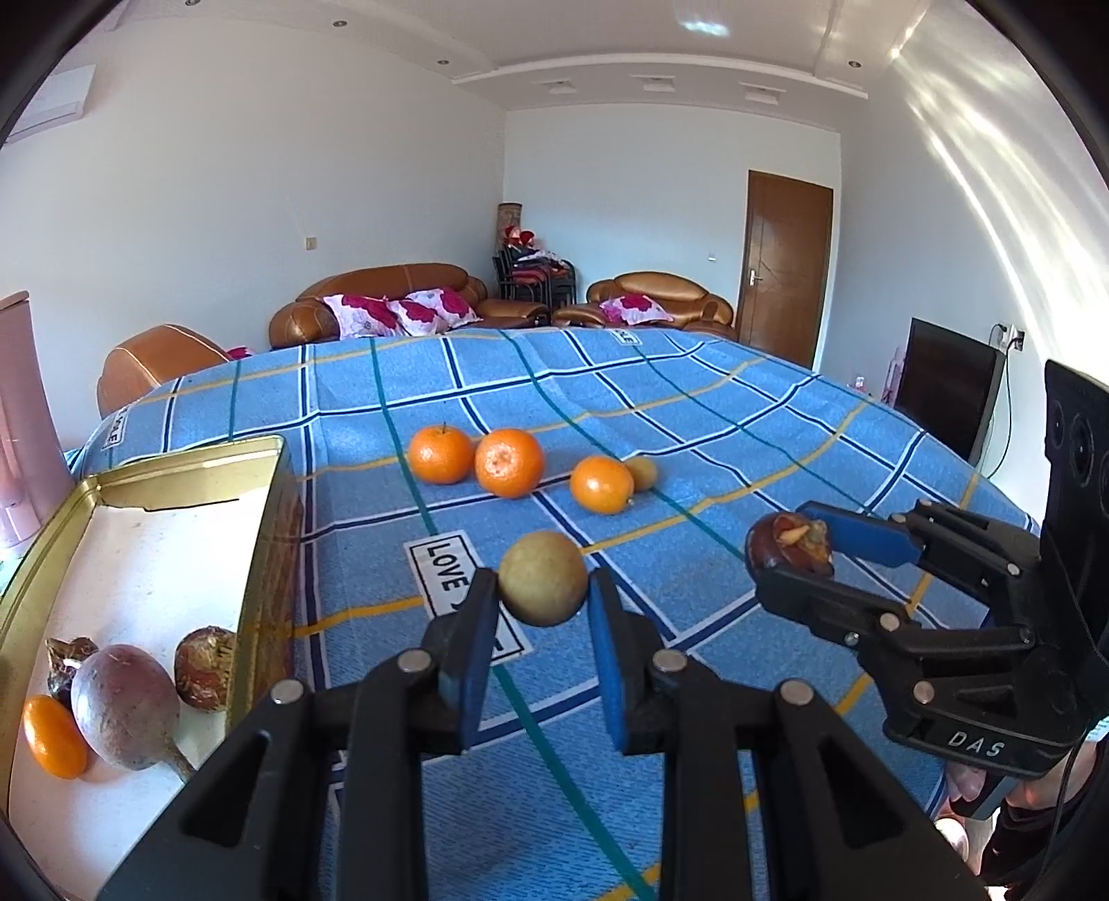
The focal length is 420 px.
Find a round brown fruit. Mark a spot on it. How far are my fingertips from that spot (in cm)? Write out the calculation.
Where the fingertips would meet: pixel (541, 584), depth ≈ 13.1 cm
Round brown fruit: pixel (540, 576), depth ≈ 10.8 cm
Forward = object depth - fingertip depth = 10.8 - 13.1 = -2.3 cm
Right of the fingertips ≈ 0.0 cm
Down from the fingertips ≈ -0.8 cm
Total distance = √(forward² + right² + down²) = √((-2.3)² + 0.0² + (-0.8)²) = 2.4 cm
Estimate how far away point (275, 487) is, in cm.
19.1
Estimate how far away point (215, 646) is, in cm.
12.2
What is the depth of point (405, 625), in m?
0.181
